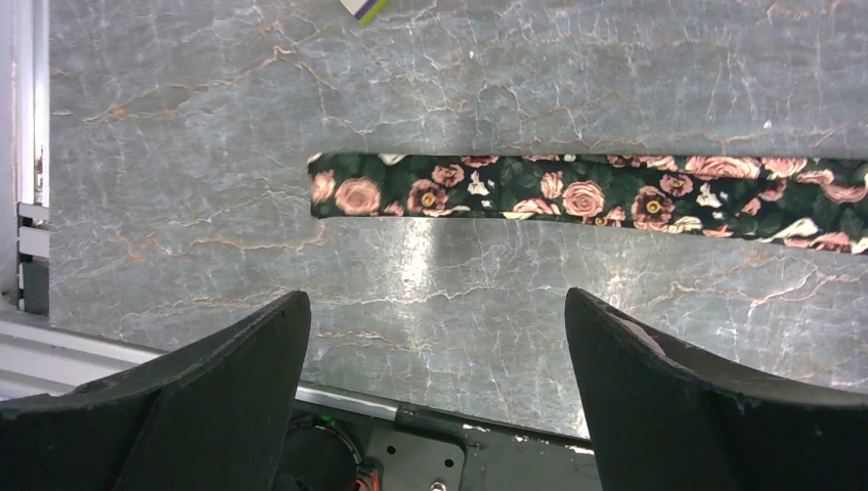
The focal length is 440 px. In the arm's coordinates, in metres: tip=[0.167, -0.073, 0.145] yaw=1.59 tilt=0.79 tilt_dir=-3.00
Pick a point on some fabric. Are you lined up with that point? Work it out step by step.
Fabric: pixel (787, 202)
Spot straight below the gripper: (463, 254)
Gap right in the picture: about 0.182 m
Gap up in the picture: about 0.033 m
Picture right, in the arm's axes = (cos(yaw), sin(yaw)) = (cos(1.59), sin(1.59)) = (-0.019, 1.000)
Picture up, in the arm's axes = (-sin(yaw), cos(yaw)) = (-1.000, -0.019)
Move = gap right * picture right + gap up * picture up = 0.182 * (-0.019, 1.000) + 0.033 * (-1.000, -0.019) = (-0.036, 0.181) m
Target = tip + move = (0.167, -0.073) + (-0.036, 0.181) = (0.131, 0.108) m
Distance to move = sqrt((-0.036)^2 + 0.181^2) = 0.185 m
Lined up (within 0.02 m)? 0.185 >= 0.02, so no
